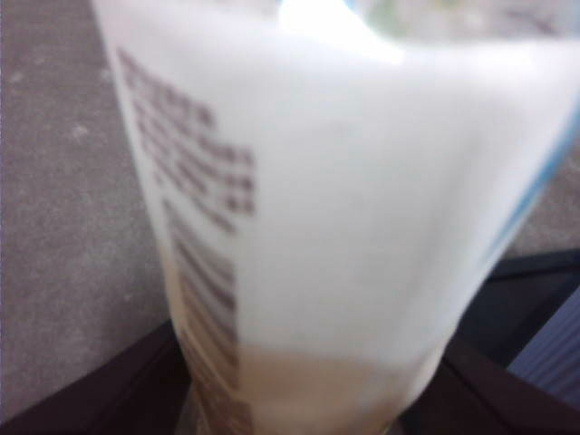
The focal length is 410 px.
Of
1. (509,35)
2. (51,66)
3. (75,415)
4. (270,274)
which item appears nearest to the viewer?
(270,274)

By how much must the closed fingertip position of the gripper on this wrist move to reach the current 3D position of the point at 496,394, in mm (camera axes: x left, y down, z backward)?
(-35, 2, 48)

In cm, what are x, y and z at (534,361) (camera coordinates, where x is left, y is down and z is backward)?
(-7.6, 4.6, -13.2)

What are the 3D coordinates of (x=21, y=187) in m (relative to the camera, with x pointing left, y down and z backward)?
(0.160, -0.018, -0.240)

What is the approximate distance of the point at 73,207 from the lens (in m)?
0.235

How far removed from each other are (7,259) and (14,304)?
28mm

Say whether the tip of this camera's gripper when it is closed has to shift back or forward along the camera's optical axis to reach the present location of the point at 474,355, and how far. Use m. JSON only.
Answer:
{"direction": "back", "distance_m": 0.034}

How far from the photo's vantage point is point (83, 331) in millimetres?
190

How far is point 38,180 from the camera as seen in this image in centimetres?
24.5

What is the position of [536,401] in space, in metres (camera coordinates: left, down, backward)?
(-0.042, 0.032, -0.072)

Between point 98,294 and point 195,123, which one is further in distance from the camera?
point 98,294

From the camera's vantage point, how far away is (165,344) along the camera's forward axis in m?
0.098

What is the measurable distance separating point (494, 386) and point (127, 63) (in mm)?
84

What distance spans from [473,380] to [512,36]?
91mm

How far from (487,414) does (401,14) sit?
3.21 inches

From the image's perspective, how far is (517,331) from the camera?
21.7cm

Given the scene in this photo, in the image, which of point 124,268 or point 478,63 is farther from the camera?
point 124,268

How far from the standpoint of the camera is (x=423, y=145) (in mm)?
61

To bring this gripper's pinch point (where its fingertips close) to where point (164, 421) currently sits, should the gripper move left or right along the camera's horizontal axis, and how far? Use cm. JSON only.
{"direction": "left", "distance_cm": 3.3}

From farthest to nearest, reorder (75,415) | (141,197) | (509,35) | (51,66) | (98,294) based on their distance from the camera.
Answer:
(51,66), (141,197), (98,294), (509,35), (75,415)

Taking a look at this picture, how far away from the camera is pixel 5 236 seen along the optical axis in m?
0.217

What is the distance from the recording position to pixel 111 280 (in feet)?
0.684

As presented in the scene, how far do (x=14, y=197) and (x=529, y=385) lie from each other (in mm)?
261

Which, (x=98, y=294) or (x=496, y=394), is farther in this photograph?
(x=98, y=294)

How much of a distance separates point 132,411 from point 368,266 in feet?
0.206

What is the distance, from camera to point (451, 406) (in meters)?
0.086

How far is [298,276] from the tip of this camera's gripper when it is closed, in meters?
0.078
